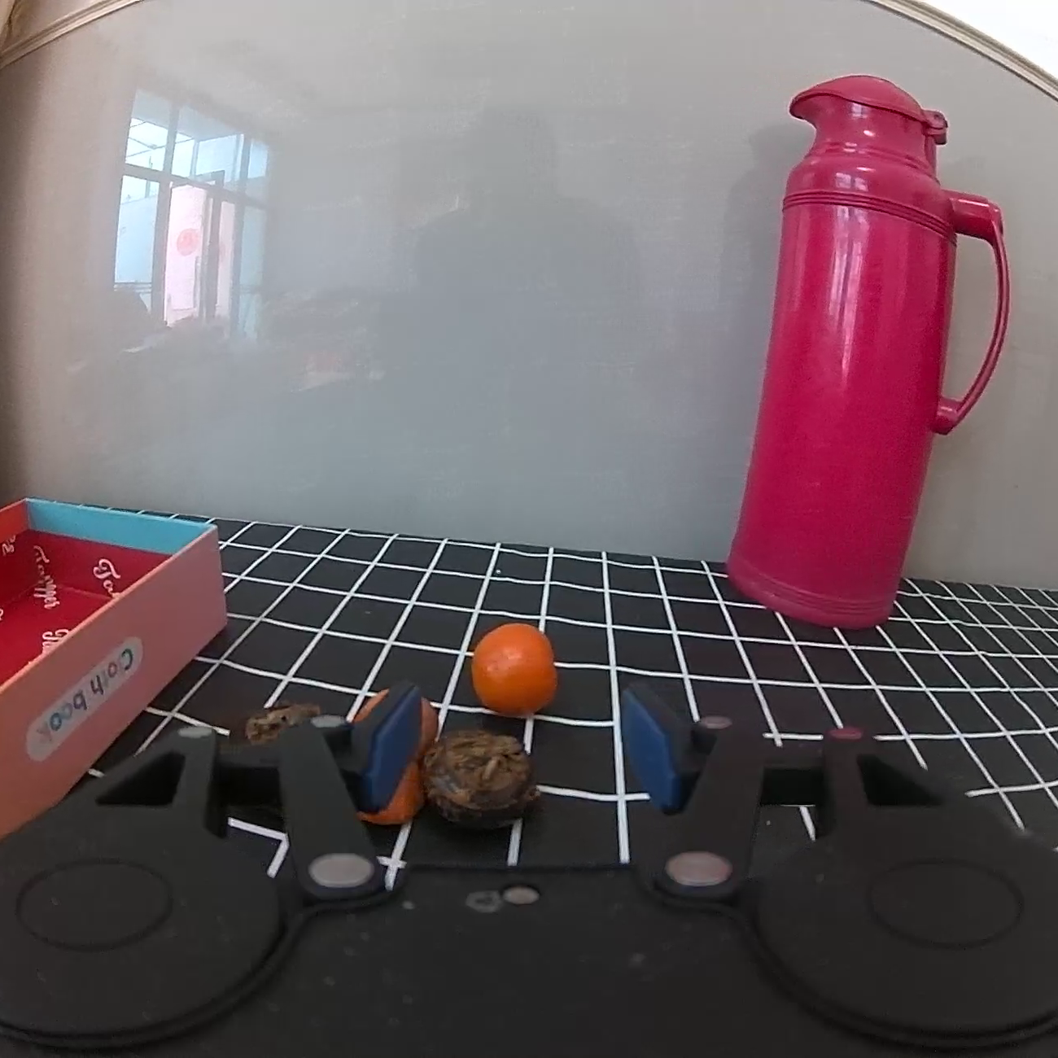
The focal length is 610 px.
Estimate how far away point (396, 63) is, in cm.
36.6
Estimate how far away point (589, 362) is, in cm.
45.0
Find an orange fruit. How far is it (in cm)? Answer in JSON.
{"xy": [512, 666], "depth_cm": 25.6}
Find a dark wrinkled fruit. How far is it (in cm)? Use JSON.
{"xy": [480, 784], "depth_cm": 20.0}
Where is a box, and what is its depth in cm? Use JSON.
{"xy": [119, 608], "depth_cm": 21.0}
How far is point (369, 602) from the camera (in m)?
0.361
